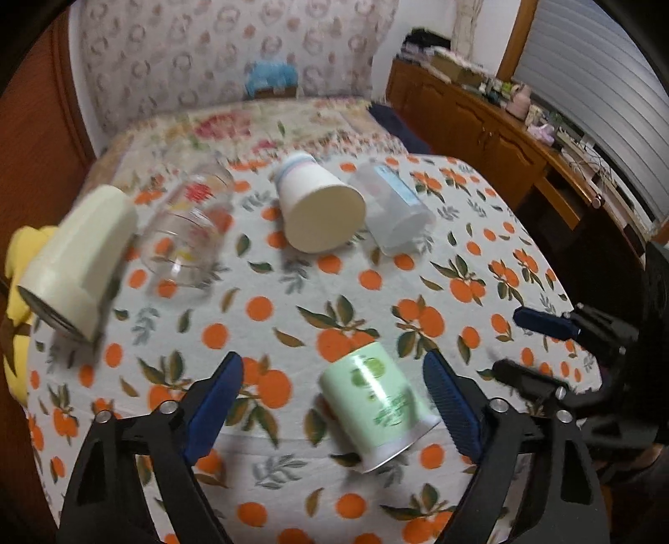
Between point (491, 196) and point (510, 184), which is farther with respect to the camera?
point (510, 184)

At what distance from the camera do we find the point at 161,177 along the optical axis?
627 millimetres

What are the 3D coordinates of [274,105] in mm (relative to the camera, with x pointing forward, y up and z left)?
(1031, 894, 299)

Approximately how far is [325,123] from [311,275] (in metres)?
1.007

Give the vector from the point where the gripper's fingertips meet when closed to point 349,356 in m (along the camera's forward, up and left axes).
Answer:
(0.009, -0.005, -0.009)

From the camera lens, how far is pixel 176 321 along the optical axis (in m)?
0.180

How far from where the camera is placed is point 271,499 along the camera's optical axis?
123 millimetres

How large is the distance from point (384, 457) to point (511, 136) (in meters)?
1.489

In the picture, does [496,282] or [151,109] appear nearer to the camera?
[496,282]

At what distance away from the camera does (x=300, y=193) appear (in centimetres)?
18.2

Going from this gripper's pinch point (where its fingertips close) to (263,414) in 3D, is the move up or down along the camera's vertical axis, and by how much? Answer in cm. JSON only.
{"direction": "down", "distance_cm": 5.4}

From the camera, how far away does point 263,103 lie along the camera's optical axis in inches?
40.77

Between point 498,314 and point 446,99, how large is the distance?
1690 mm

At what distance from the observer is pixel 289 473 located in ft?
0.445

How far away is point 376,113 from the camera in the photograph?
1103 millimetres

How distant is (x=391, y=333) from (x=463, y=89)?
1.717 m

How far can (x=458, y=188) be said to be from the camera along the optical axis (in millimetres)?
332

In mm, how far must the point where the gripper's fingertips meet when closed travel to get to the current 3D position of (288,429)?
73

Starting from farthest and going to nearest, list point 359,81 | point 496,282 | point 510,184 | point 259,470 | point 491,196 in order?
point 359,81 > point 510,184 > point 491,196 > point 496,282 > point 259,470

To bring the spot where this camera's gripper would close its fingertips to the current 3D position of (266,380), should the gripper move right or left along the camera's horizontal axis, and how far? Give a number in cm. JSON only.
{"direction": "left", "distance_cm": 4.7}

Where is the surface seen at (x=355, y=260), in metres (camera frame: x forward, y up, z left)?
(0.233, 0.022, -0.019)

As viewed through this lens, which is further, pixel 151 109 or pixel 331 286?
pixel 151 109

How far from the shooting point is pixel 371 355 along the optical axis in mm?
141

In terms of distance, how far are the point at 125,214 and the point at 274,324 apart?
0.180m

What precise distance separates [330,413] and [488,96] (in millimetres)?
1904

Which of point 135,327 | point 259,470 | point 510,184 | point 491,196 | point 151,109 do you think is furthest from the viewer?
point 151,109

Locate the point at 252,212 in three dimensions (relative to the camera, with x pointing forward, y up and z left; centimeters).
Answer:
(25.0, 7.5, 8.5)
